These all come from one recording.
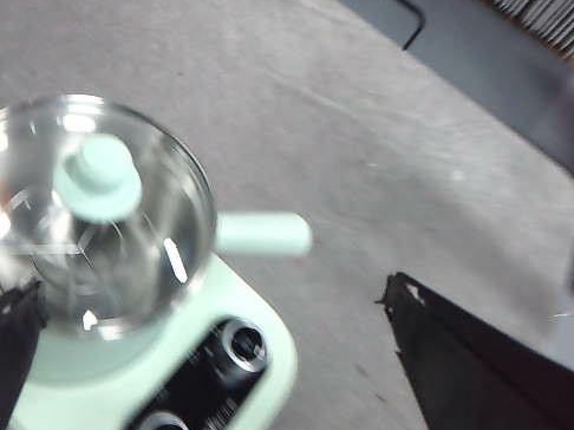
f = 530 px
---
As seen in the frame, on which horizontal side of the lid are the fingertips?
right

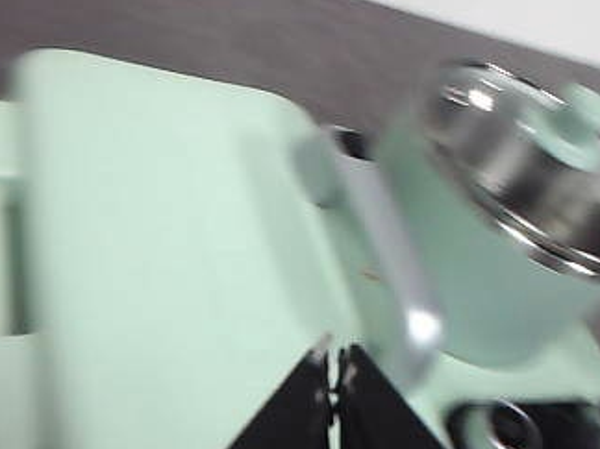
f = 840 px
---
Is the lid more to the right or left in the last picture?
right

